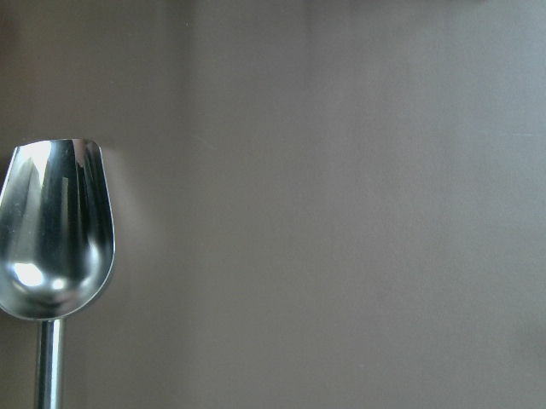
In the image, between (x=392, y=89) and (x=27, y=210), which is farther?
(x=392, y=89)

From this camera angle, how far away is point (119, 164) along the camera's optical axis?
13.31 inches

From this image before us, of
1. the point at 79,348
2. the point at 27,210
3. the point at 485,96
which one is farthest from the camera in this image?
the point at 485,96

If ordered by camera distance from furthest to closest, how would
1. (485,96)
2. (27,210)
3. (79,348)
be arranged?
(485,96)
(79,348)
(27,210)

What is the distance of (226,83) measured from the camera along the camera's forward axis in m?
0.344

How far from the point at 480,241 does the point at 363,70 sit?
0.183 meters

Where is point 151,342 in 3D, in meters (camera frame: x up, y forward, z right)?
(-0.117, 0.332, -0.103)

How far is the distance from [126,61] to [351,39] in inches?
7.78

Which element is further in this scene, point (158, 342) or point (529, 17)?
point (529, 17)

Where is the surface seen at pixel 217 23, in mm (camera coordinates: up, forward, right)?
(158, 346, -50)

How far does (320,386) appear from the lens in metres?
0.336

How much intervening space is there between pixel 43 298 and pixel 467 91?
39.0cm

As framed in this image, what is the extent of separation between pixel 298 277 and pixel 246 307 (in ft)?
0.168

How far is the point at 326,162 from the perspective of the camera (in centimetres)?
34.4

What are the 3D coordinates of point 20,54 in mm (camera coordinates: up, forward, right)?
(129, 340, -219)

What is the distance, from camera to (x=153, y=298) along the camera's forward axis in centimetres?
33.4

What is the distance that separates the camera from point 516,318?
34.5cm

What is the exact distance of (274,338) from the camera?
33.7cm

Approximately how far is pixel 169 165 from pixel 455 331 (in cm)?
28.7

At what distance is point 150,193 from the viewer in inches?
13.31

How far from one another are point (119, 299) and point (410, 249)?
0.830 feet

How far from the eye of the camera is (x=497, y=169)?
1.147 ft
